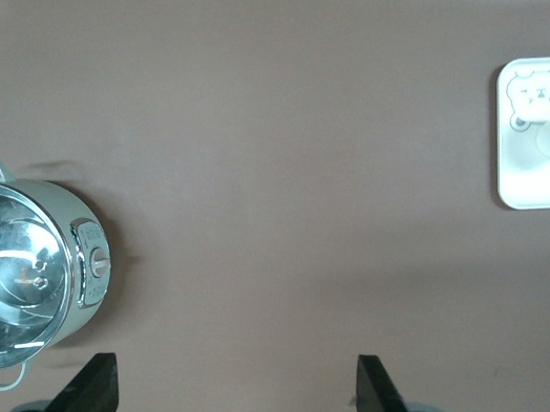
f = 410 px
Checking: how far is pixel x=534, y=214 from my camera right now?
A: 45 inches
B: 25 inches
B: 25 inches
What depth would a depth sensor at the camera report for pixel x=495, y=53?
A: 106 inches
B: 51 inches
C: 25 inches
C: 25 inches
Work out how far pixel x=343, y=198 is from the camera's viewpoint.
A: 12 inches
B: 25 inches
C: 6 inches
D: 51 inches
B: 25 inches
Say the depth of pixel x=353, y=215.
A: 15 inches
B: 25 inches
B: 25 inches
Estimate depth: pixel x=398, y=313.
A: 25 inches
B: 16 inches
A: 25 inches
